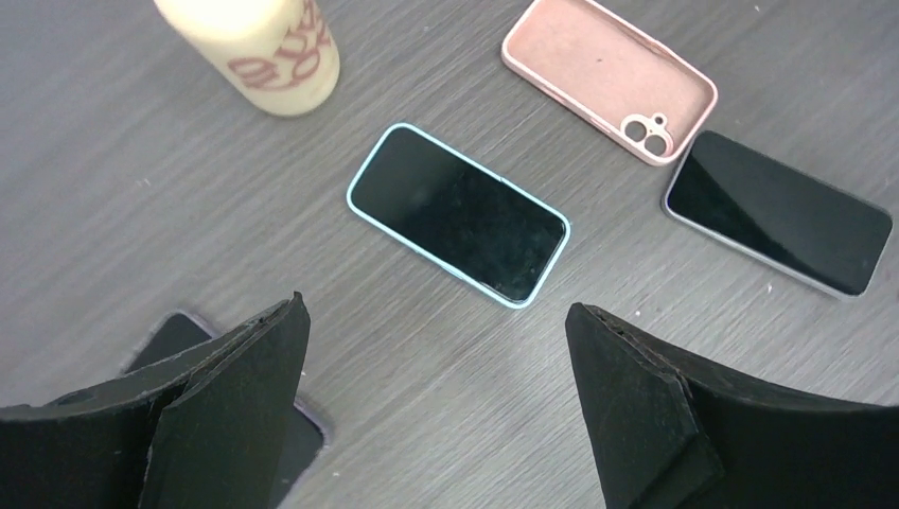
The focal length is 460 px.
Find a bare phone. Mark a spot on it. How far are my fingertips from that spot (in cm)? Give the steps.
Where the fingertips would meet: at (439, 312), depth ≈ 14.9 cm
Bare phone: at (765, 209), depth ≈ 32.0 cm
Forward = object depth − fingertip depth = 32.0 − 14.9 = 17.1 cm
Right of the fingertips ≈ 22.6 cm
Down from the fingertips ≈ -5.1 cm
Total distance = √(forward² + right² + down²) = √(17.1² + 22.6² + (-5.1)²) = 28.8 cm
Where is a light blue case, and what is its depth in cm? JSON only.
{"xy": [410, 244], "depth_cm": 32.0}
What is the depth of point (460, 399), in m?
0.319
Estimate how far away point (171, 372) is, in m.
0.086
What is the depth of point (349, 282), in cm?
33.1
